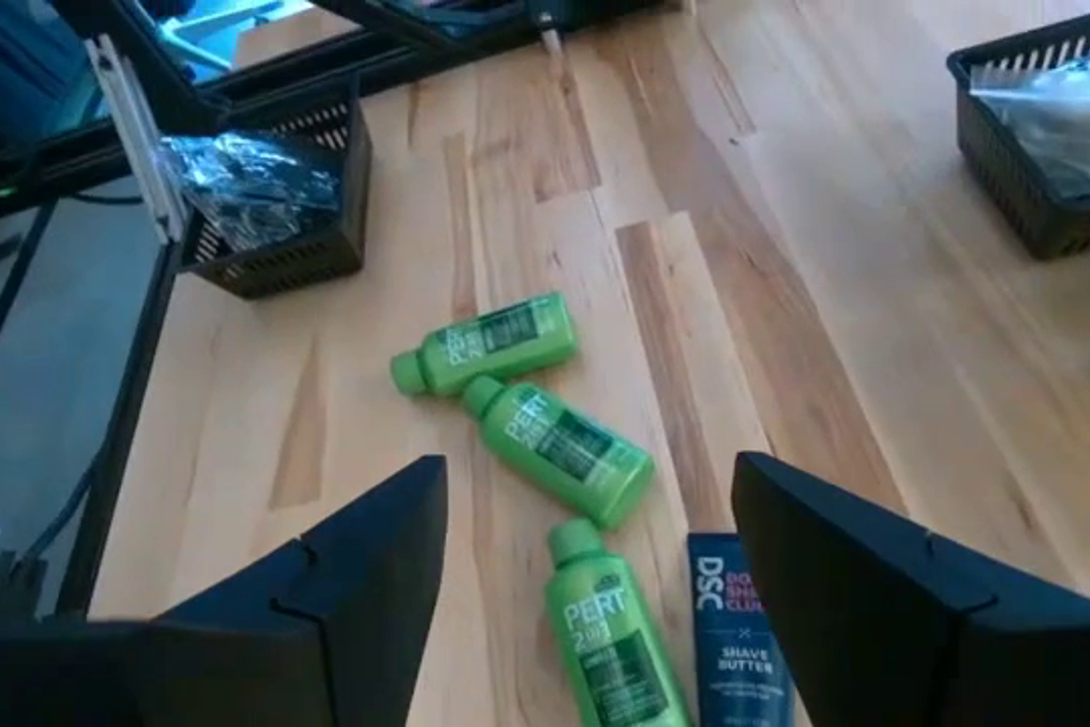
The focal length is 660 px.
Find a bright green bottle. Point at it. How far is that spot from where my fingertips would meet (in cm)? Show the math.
Where the fingertips would meet: pixel (603, 474), depth ≈ 10.9 cm
Bright green bottle: pixel (501, 344), depth ≈ 33.2 cm
Forward = object depth − fingertip depth = 33.2 − 10.9 = 22.3 cm
Right of the fingertips ≈ -3.0 cm
Down from the fingertips ≈ -2.8 cm
Total distance = √(forward² + right² + down²) = √(22.3² + (-3.0)² + (-2.8)²) = 22.7 cm
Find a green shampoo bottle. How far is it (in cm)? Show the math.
Position in the image: (622, 679)
Edge pixels: (560, 646), (650, 617)
Apparent size = √((650 − 560)² + (646 − 617)²) = 95 px
True size ≈ 3.6 cm
Depth = focal length × true size ÷ apparent size = 660 × 3.6 ÷ 95 = 25.0 cm
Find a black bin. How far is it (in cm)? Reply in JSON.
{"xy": [1066, 225], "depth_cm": 27.6}
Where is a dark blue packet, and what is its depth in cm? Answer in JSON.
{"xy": [743, 677], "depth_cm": 23.2}
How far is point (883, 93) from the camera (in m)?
0.389
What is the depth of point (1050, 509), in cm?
25.1
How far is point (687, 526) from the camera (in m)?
0.283
